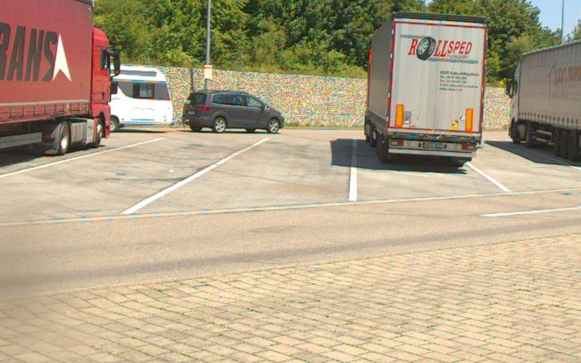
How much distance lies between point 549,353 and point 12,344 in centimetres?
330

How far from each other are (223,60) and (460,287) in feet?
146

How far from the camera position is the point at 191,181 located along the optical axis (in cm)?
2130

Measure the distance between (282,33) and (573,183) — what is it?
32970 mm

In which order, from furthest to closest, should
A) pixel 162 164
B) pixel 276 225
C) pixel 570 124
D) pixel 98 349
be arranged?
pixel 570 124 → pixel 162 164 → pixel 276 225 → pixel 98 349

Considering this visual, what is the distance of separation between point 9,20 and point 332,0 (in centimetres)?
3835

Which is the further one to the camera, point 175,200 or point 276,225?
point 175,200

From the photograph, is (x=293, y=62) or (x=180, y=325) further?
(x=293, y=62)

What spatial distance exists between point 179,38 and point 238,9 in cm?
401

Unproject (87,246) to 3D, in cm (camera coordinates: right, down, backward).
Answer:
(-229, 69, -1173)

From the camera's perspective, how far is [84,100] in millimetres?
27994

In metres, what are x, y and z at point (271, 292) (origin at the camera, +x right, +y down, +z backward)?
(-0.14, 0.85, -8.21)

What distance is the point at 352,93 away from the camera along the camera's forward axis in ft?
183

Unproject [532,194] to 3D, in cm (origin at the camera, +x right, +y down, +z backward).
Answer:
(509, 28, -2094)

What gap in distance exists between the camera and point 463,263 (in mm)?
9759

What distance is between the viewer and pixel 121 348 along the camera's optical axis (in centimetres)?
619

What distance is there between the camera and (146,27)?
51.7 m

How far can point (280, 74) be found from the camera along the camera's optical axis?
52.3 m

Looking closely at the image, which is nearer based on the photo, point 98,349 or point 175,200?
point 98,349

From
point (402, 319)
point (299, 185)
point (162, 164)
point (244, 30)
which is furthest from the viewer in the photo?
point (244, 30)

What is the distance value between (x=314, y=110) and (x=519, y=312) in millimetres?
46481

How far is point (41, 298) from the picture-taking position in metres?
7.52

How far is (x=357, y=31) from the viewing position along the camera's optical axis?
58.8 m
